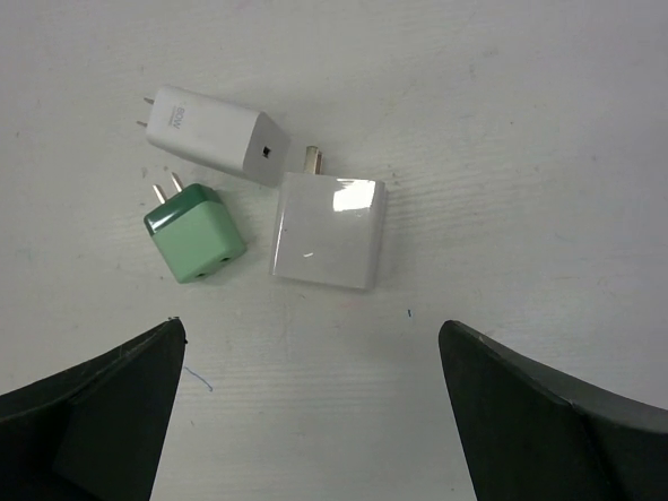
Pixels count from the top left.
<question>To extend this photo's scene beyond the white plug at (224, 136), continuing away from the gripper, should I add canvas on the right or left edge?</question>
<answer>Left</answer>
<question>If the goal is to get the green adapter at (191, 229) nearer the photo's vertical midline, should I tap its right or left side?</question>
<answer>Left</answer>
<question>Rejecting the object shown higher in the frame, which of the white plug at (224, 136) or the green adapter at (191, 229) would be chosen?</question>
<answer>The green adapter</answer>
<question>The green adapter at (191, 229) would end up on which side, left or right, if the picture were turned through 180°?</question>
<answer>Right</answer>
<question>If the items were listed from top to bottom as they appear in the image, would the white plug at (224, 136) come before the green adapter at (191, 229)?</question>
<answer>Yes</answer>
